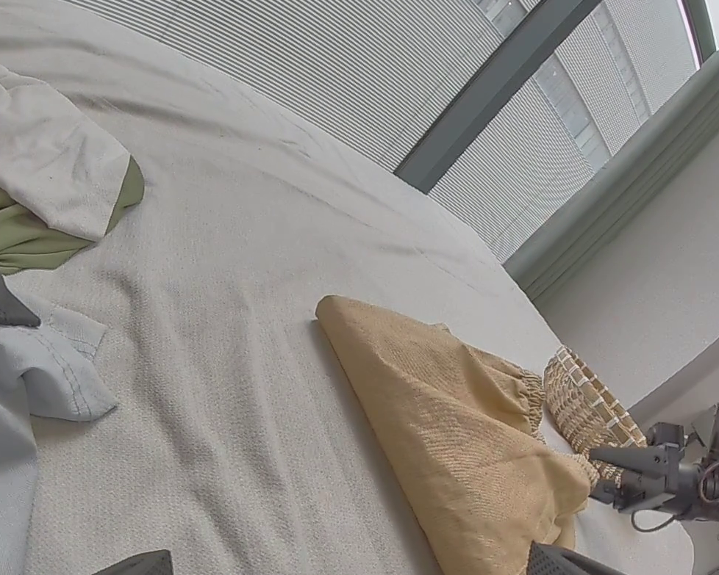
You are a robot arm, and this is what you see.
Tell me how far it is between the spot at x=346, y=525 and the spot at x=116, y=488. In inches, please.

5in

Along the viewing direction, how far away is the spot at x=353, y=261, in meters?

0.46m

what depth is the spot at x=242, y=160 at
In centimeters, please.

47cm

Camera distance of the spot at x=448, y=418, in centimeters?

24cm

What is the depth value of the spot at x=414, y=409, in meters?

0.24m

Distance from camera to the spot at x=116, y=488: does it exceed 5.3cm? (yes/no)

yes

